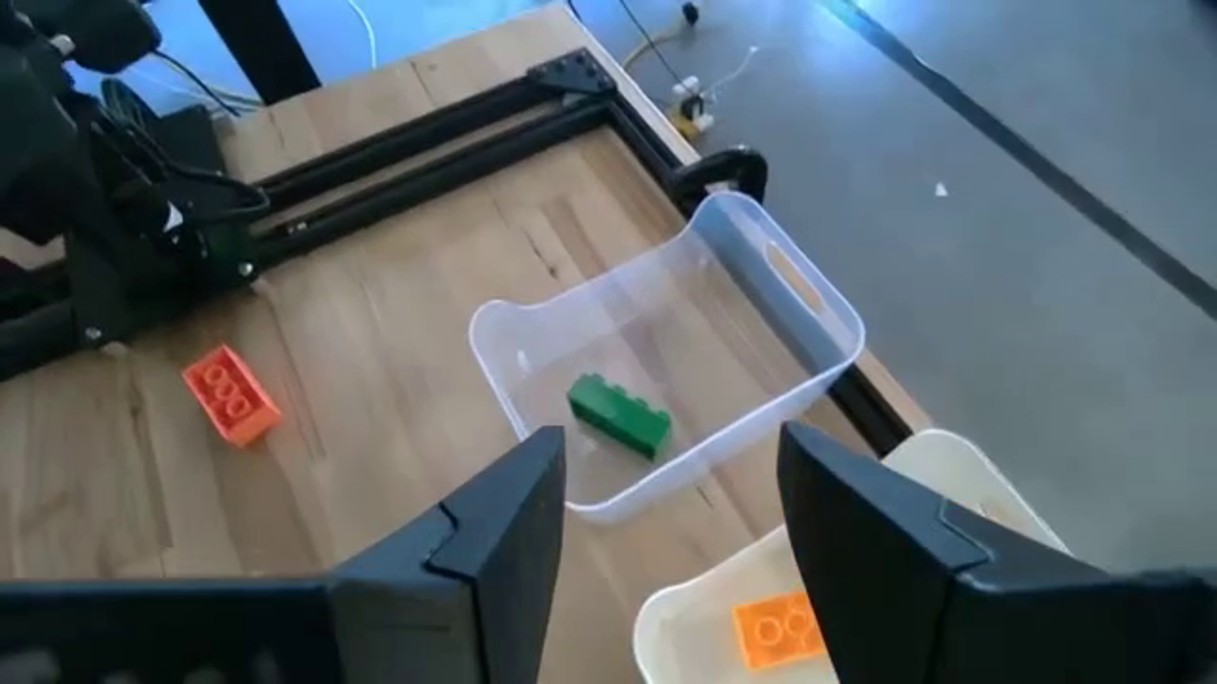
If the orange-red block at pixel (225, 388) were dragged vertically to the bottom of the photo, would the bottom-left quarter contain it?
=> yes
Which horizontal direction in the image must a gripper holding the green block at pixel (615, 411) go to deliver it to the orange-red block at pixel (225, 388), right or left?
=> left
